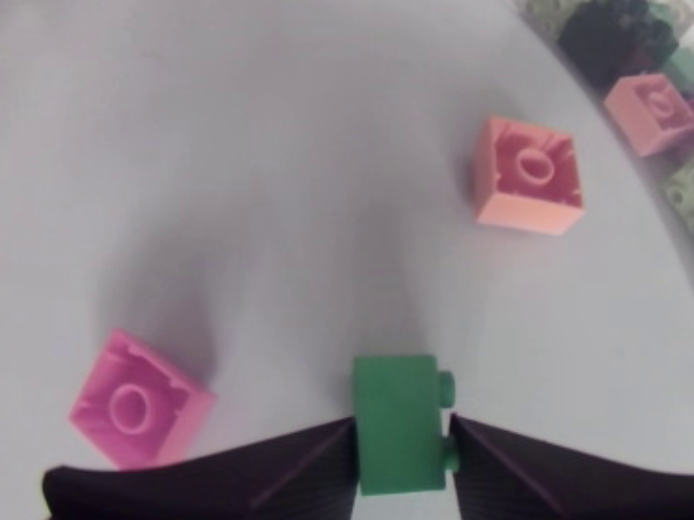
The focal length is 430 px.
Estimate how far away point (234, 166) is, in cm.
13.4
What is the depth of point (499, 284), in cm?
13.7
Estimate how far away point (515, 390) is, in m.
0.13
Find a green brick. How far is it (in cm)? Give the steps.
Pixel: (402, 388)
Edges: (401, 356), (409, 490)
Size in pixels = √((409 - 401)² + (490 - 356)²) = 134 px
True size ≈ 3.2 cm
Distance from the camera = focal length · true size / size in pixels = 430 · 3.2 / 134 = 10.3 cm
